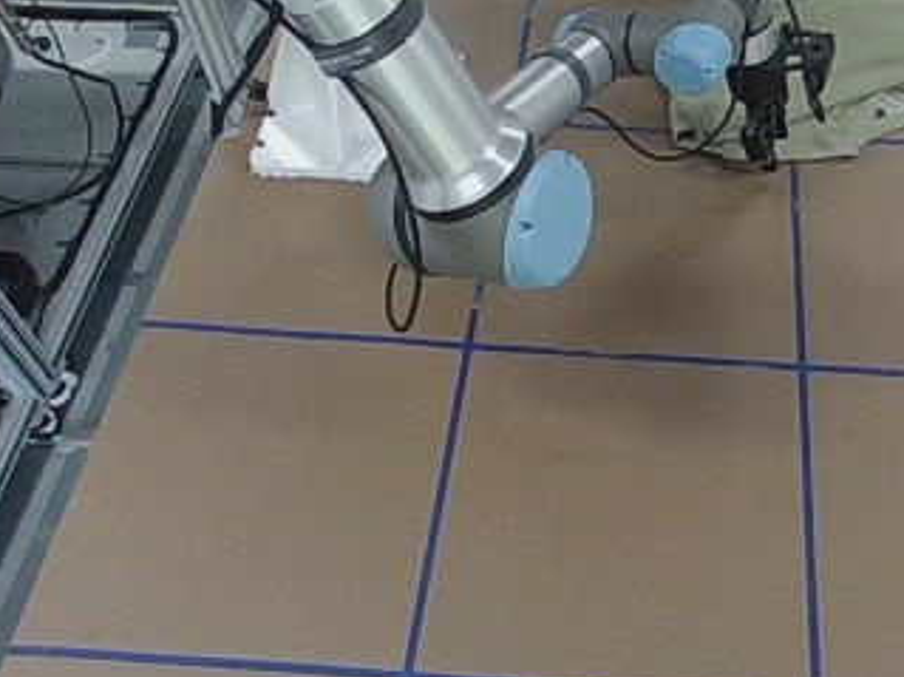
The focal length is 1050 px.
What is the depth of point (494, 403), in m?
1.213
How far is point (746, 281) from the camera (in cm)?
131.6
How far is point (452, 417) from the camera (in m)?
1.197
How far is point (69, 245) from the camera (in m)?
2.312
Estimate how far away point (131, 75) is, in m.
2.642
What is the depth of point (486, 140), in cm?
82.6
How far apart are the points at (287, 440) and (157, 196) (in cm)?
163.9
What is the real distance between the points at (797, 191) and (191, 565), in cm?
88.3
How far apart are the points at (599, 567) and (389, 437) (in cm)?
28.7
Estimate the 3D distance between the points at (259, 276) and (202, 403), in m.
0.197
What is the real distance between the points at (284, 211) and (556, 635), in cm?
70.2
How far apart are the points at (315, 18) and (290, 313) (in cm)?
62.4
